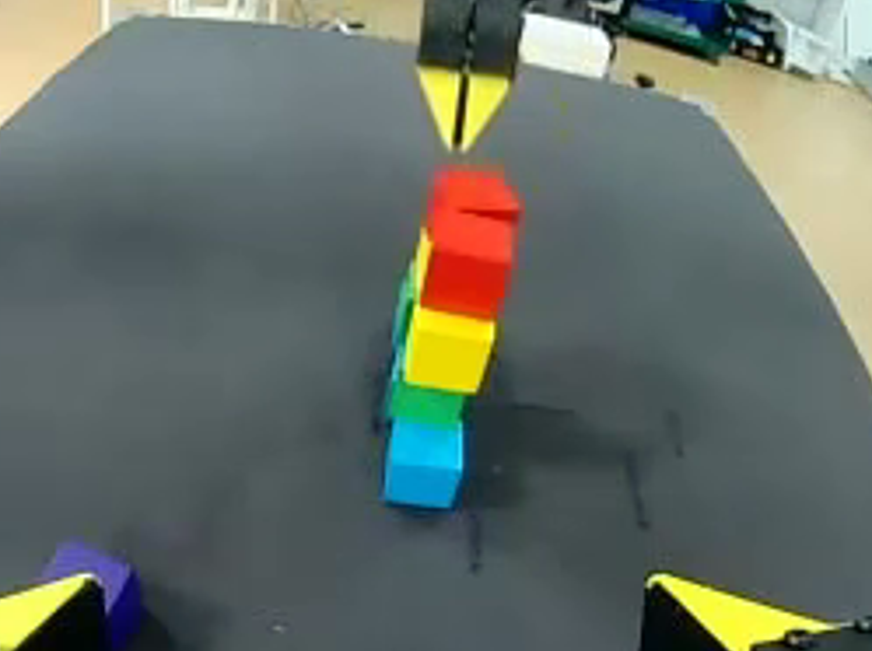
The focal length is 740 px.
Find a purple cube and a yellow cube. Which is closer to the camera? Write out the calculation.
Purple cube: at (124, 614), depth ≈ 24.2 cm
Yellow cube: at (453, 344), depth ≈ 28.8 cm
Compare the depths: 24.2 < 28.8
Answer: purple cube
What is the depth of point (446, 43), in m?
0.310
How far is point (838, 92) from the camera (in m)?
3.901
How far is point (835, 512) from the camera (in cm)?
35.2
